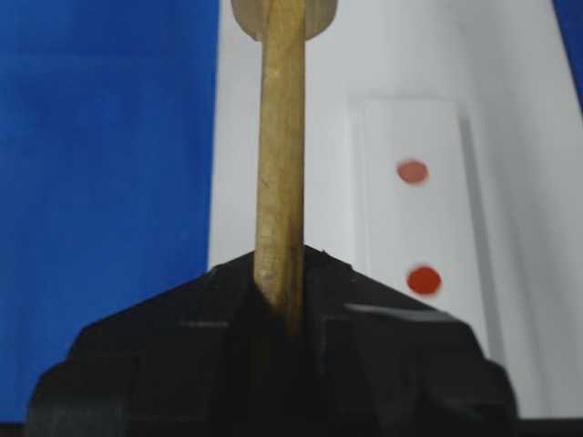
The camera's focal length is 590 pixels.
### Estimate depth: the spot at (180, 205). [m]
approximately 0.346 m

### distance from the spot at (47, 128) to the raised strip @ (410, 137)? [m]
approximately 0.221 m

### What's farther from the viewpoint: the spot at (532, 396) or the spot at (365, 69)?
the spot at (365, 69)

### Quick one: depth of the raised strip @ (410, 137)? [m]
approximately 0.339 m

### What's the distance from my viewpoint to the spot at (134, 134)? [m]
approximately 0.365 m

